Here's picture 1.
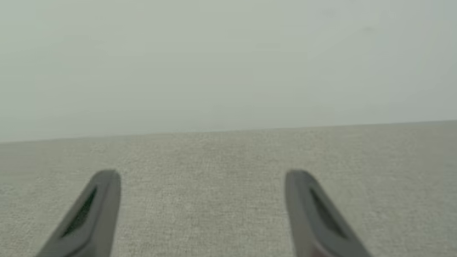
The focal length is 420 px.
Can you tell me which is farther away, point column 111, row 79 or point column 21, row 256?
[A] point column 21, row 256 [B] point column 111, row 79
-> [B] point column 111, row 79
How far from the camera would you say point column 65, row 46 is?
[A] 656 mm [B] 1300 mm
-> [A] 656 mm
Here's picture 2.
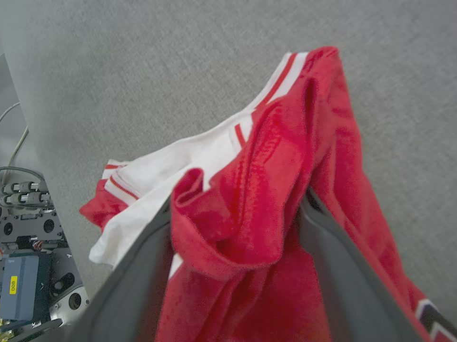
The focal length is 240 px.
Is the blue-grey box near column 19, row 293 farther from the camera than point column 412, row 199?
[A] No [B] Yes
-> [B] Yes
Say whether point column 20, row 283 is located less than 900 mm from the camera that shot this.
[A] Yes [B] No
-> [A] Yes
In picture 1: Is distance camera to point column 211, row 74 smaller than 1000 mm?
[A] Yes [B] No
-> [A] Yes
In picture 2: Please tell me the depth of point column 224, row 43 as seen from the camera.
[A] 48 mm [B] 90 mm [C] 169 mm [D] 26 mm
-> [C] 169 mm
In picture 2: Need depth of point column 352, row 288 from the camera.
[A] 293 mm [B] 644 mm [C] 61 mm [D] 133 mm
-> [C] 61 mm
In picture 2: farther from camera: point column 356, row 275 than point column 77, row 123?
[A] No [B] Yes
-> [A] No
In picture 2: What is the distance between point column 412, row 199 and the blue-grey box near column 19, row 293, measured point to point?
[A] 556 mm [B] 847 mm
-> [A] 556 mm
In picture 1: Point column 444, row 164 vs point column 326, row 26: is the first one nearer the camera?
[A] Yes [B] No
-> [A] Yes
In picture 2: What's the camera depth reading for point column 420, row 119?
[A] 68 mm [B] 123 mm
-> [B] 123 mm
